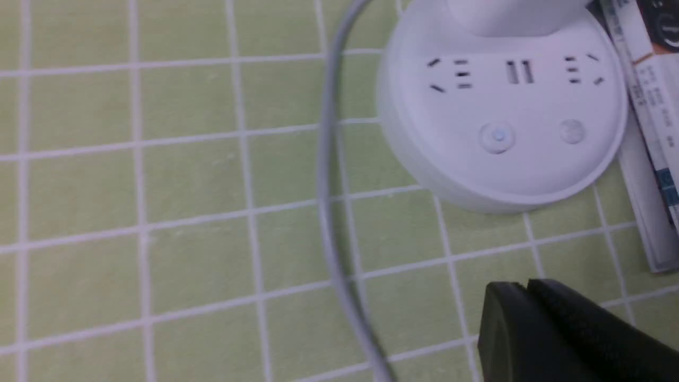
I need the actual distance from pixel [503, 145] to pixel [559, 181], not the on-screen one. Tell me briefly. Straight line: 35 mm.
What depth does the camera see pixel [503, 145] at? Tell me briefly. About 240 mm from the camera.
the depth at pixel [524, 207]? Tell me briefly. About 243 mm from the camera.
In the actual world, pixel [524, 207] is how far from pixel [40, 83]? Tell me briefly. 245 mm or so.
What distance separates pixel [493, 123] from the camera? Tell me briefly. Maybe 243 mm.
I'm trying to figure out if pixel [576, 267] or pixel [40, 83] is closer to the camera. Which? Answer in a sentence. It looks like pixel [40, 83] is nearer.
